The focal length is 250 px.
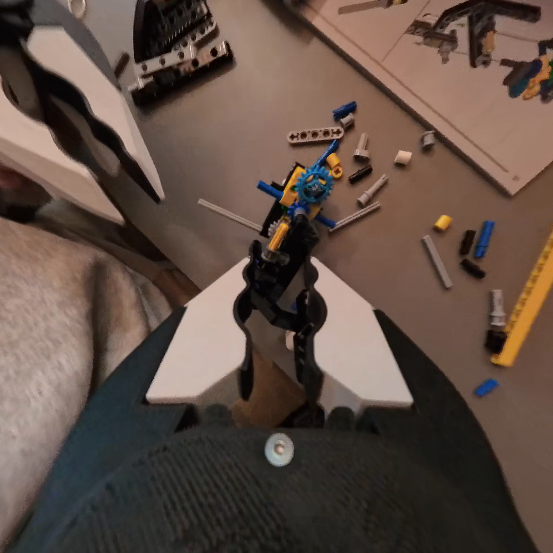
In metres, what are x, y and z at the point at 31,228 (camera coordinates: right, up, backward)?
(-0.197, 0.039, -0.203)

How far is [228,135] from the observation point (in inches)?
7.56

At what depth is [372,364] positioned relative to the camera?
7.1cm

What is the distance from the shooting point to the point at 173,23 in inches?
7.12

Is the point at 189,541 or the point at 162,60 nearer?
the point at 189,541

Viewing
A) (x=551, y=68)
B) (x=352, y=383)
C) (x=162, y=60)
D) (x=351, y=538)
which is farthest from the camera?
(x=162, y=60)

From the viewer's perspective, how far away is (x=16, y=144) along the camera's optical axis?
11.1 cm

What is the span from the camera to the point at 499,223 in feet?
0.52

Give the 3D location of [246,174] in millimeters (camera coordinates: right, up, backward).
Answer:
(-23, 80, -193)

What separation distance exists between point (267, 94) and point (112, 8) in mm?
145

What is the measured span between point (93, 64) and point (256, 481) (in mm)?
203

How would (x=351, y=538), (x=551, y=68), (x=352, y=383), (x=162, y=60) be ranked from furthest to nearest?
(x=162, y=60)
(x=551, y=68)
(x=352, y=383)
(x=351, y=538)

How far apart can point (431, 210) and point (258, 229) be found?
123 mm

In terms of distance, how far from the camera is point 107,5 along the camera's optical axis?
0.650ft

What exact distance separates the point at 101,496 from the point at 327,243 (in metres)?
0.17

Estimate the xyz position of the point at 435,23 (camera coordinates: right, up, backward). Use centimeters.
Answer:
(9.7, 15.4, -14.8)

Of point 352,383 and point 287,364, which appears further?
point 287,364

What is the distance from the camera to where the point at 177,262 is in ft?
0.72

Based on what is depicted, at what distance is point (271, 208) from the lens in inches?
6.90

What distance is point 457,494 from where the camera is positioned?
0.04 meters

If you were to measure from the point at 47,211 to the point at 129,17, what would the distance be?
219 mm

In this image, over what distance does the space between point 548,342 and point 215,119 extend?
28.7cm
